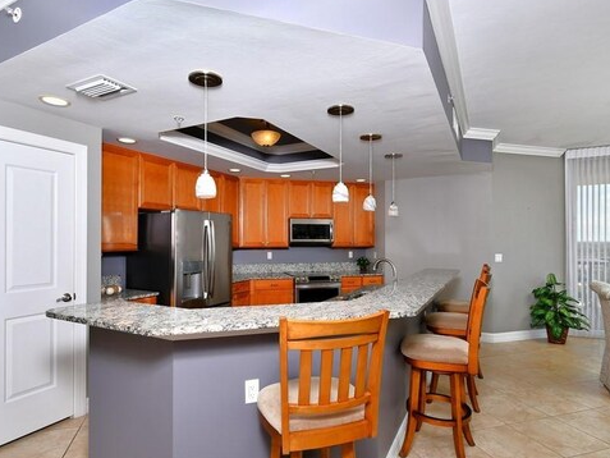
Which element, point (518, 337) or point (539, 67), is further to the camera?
point (518, 337)

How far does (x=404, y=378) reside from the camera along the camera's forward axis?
2596 mm

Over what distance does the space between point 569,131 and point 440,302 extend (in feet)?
8.56

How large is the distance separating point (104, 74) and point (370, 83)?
1.47m

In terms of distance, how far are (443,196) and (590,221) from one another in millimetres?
1910

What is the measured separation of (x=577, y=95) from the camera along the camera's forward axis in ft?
11.1

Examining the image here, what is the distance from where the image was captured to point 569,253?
17.2ft

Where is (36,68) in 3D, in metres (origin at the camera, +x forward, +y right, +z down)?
(1.94, -1.42, -0.85)

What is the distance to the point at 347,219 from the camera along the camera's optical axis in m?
5.70

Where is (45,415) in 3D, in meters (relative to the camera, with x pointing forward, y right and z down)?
(2.57, -1.87, 1.34)

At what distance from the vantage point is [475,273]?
5167mm

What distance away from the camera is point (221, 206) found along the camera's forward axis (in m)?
4.79

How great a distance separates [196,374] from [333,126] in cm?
210

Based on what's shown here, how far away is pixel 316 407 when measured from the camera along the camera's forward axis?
1.33m

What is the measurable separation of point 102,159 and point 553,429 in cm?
422

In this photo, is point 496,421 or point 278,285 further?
point 278,285

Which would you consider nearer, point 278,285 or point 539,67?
point 539,67

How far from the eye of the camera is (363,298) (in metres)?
2.30

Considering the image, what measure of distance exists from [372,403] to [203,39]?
1.70 metres

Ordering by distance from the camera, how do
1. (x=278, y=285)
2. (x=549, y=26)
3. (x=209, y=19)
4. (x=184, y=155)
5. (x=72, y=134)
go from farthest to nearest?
1. (x=278, y=285)
2. (x=184, y=155)
3. (x=72, y=134)
4. (x=549, y=26)
5. (x=209, y=19)

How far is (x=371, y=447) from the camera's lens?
1.95m

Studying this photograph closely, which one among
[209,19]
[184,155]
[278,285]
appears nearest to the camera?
[209,19]

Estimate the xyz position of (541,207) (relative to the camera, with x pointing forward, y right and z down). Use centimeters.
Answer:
(533, 327, -29)
